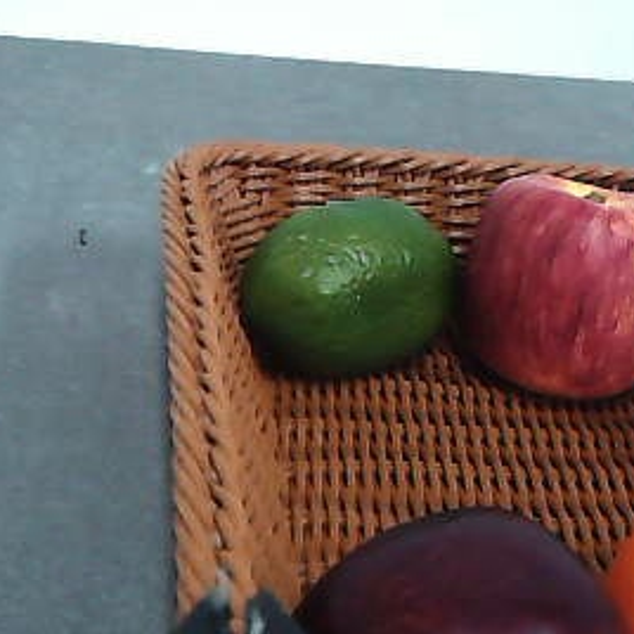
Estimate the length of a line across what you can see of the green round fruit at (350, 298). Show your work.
Real size ≈ 5.7 cm
Opposite edges: (336, 201), (361, 374)
Apparent size = √((361 − 336)² + (374 − 201)²) = 175 px
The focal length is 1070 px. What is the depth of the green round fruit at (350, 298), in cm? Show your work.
Depth = focal length × real size / apparent size = 1070 × 5.7 / 175 = 34.9 cm
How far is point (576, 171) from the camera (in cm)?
41.3
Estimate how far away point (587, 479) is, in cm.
33.6
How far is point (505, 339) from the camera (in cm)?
35.0
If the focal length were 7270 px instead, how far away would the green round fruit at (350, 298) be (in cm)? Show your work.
Depth = focal length × real size / apparent size = 7270 × 5.7 / 175 = 236.8 cm
